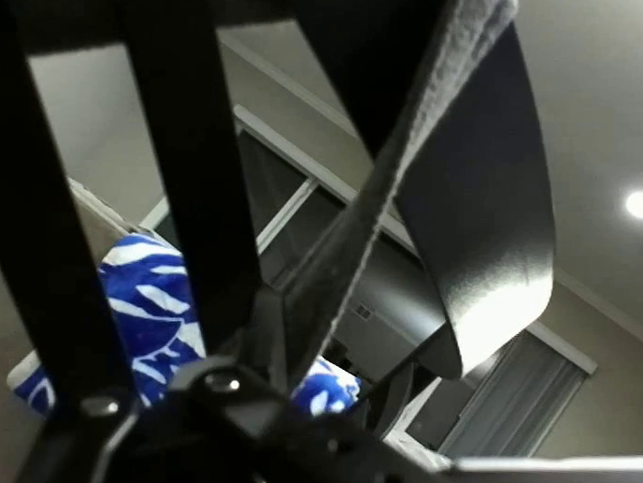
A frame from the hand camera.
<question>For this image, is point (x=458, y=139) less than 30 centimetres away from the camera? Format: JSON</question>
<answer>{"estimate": true}</answer>
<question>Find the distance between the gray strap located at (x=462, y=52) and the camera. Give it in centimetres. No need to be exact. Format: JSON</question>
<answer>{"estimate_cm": 17}</answer>
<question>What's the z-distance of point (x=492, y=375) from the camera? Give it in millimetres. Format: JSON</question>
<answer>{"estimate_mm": 4450}</answer>
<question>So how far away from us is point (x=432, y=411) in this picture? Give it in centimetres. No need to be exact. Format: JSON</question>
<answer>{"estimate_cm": 445}</answer>
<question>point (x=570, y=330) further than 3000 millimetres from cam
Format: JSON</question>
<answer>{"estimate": true}</answer>
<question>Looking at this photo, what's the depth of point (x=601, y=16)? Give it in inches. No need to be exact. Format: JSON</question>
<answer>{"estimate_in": 104}</answer>
